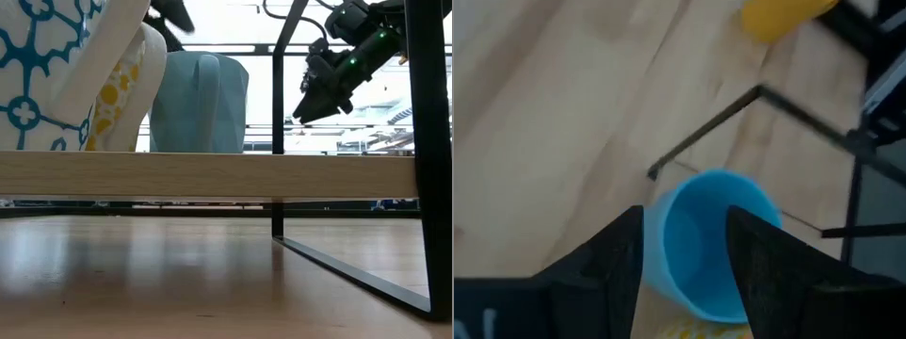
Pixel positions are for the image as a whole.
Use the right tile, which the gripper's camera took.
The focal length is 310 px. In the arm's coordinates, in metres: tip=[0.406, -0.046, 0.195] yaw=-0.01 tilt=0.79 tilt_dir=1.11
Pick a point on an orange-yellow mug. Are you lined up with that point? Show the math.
Orange-yellow mug: pixel (785, 13)
Where the gripper would land if lowered vertically: (584, 260)
Gap right in the picture ~ 0.217 m
Gap up in the picture ~ 0.308 m
Picture right, in the arm's axes = (cos(yaw), sin(yaw)) = (cos(-0.01), sin(-0.01)) = (1.000, -0.010)
Picture up, in the arm's axes = (-sin(yaw), cos(yaw)) = (0.010, 1.000)
Move = gap right * picture right + gap up * picture up = 0.217 * (1.000, -0.010) + 0.308 * (0.010, 1.000) = (0.220, 0.306) m
New position = tip + move = (0.406, -0.046) + (0.220, 0.306) = (0.626, 0.260) m
Length of the move = sqrt(0.220**2 + 0.306**2) = 0.377 m
Lined up (within 0.02 m)? 0.377 >= 0.02, so no
